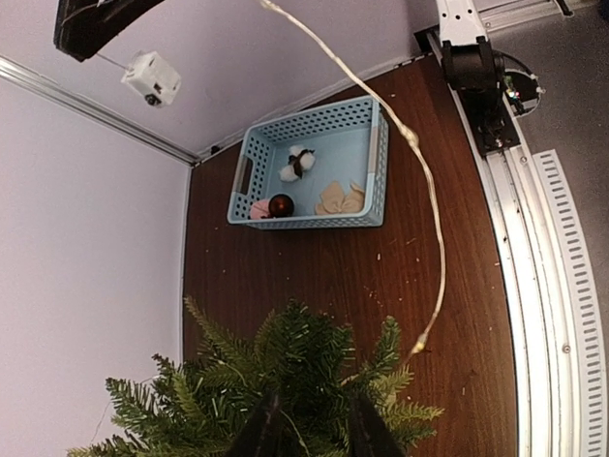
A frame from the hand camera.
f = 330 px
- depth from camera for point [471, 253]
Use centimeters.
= 42.1
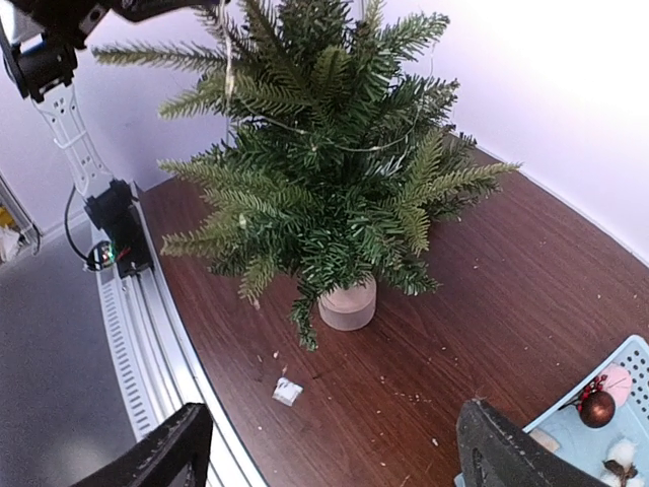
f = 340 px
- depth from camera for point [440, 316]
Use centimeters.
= 44.9
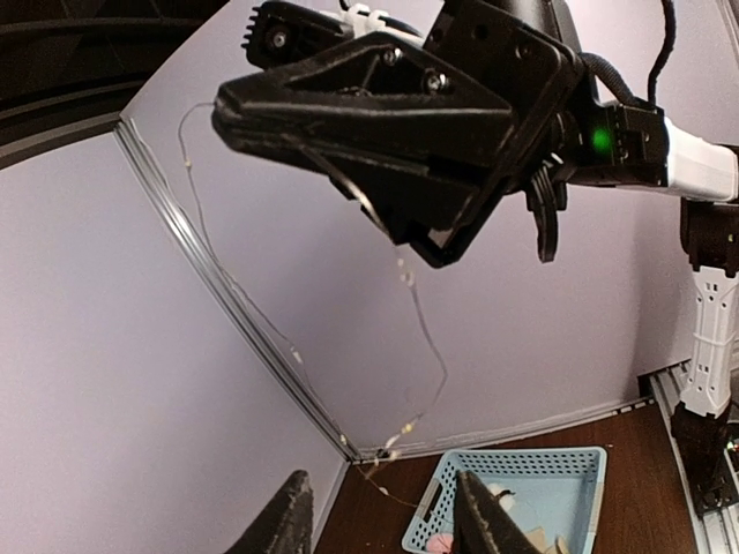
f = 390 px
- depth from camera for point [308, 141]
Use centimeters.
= 9.0
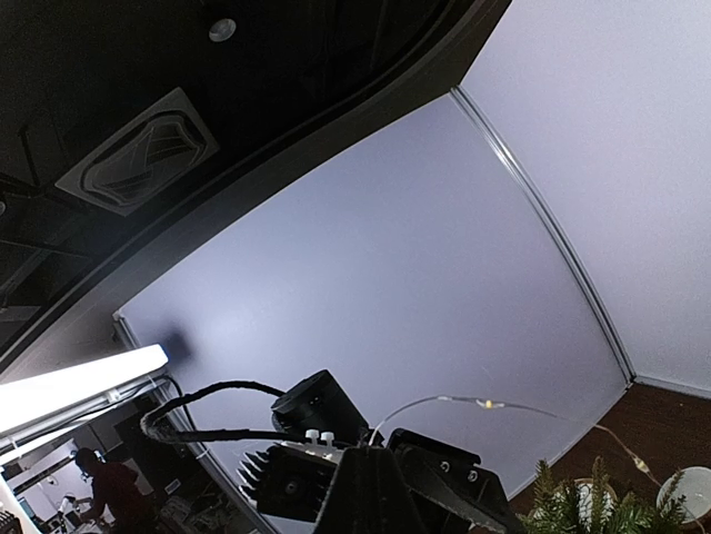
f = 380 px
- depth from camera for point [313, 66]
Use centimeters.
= 249.0
